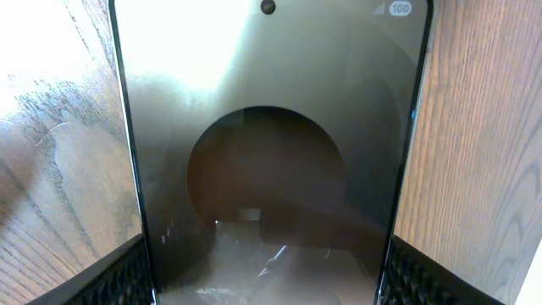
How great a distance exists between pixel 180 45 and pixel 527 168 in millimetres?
502

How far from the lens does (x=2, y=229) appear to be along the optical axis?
0.591 ft

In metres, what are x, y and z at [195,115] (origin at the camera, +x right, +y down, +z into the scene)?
(-0.021, -0.010, 0.073)

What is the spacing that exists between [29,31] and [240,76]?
0.142 m

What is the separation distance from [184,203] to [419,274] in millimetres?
66

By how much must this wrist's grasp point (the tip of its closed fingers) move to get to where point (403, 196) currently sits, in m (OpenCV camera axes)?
(0.151, 0.017, 0.222)

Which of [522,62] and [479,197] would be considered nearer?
[522,62]

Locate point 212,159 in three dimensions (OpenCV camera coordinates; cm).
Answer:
(-1.7, 0.2, 7.7)

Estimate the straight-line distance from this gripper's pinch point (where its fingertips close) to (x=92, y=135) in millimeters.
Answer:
144

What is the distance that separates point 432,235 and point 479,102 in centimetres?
19.6

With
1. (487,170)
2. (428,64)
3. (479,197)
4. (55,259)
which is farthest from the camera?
(479,197)

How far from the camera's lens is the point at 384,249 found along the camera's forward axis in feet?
0.286

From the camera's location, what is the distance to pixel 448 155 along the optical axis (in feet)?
1.013

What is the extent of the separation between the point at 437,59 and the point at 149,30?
0.823 feet

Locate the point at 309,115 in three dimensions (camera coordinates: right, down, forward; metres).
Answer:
(0.010, -0.010, 0.074)

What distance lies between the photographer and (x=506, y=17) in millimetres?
244

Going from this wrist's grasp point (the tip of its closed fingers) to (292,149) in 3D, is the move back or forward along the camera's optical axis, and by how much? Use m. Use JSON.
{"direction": "back", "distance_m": 0.018}

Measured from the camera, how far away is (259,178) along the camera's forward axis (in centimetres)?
7.9

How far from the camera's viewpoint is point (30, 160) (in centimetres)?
16.7

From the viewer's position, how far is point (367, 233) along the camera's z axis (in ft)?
0.279

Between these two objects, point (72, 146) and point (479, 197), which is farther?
point (479, 197)

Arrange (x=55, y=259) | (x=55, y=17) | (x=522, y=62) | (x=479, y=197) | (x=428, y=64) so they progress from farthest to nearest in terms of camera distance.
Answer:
(x=479, y=197) → (x=522, y=62) → (x=428, y=64) → (x=55, y=259) → (x=55, y=17)

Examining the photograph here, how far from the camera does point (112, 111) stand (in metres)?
0.170

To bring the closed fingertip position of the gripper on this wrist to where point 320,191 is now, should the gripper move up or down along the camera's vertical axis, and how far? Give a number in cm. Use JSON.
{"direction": "up", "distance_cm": 2.2}

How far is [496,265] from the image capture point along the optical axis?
0.526m

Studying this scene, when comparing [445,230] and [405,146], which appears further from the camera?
[445,230]

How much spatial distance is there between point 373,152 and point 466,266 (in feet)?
1.768
